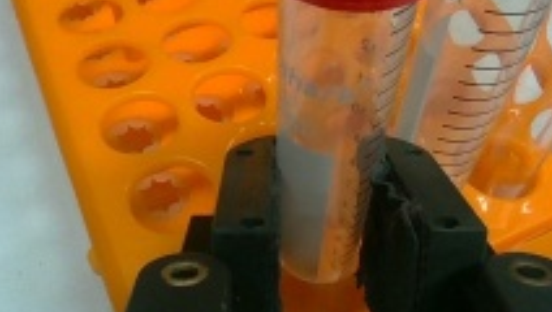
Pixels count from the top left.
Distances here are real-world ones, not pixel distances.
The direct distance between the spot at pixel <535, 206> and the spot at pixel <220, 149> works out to 6.9 cm.
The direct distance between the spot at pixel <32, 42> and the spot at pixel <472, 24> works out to 12.0 cm.
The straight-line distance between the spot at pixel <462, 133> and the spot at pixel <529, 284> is 2.5 cm.
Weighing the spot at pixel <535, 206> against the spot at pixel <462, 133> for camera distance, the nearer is the spot at pixel <462, 133>.
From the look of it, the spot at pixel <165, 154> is 12.7 cm from the camera.
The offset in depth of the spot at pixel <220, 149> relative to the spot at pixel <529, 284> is 6.0 cm.
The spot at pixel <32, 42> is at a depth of 15.2 cm.
